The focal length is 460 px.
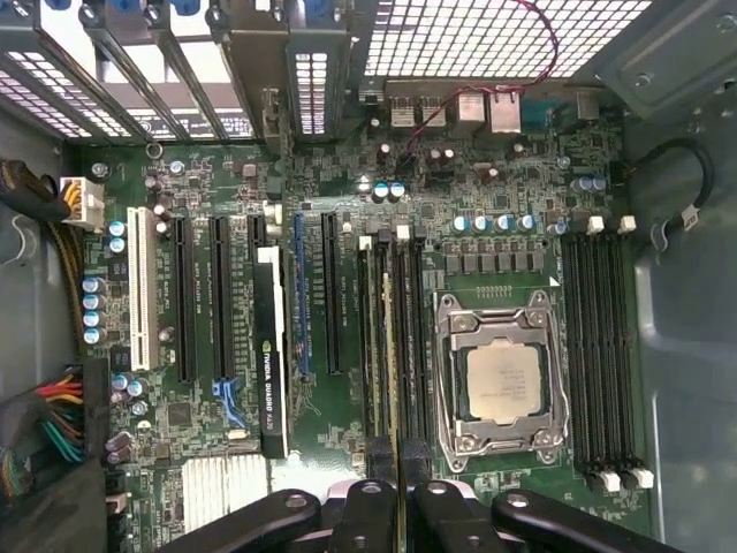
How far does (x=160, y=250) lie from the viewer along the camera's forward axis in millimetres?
252

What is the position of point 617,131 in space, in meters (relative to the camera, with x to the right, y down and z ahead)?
(0.158, -0.095, 0.285)

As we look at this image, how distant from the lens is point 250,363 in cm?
25.4

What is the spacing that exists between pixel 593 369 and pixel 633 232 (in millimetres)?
88

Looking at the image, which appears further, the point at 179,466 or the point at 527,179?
the point at 527,179

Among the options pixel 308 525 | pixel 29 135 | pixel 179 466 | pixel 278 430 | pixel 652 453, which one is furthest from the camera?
pixel 652 453

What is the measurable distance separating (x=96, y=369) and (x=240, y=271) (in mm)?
88

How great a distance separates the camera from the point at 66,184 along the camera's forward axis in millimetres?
225

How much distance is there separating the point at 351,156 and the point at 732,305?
21.1cm

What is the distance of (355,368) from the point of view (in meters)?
0.261

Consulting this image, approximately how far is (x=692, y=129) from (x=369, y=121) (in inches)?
6.68

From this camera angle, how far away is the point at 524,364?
0.866ft

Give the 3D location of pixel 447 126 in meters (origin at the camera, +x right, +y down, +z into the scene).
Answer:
(0.046, -0.090, 0.260)

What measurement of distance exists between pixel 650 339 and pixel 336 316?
190 mm

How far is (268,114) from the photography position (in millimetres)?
196

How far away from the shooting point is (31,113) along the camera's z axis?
207mm

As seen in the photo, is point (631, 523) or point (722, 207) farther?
point (631, 523)

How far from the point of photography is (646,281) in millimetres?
277

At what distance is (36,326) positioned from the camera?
21.6 centimetres

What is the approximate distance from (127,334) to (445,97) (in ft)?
0.715

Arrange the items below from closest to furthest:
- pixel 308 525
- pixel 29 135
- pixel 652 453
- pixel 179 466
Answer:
1. pixel 308 525
2. pixel 29 135
3. pixel 179 466
4. pixel 652 453

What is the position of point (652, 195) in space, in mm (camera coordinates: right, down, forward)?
(167, -51, 264)

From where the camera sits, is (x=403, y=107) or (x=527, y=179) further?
(x=527, y=179)
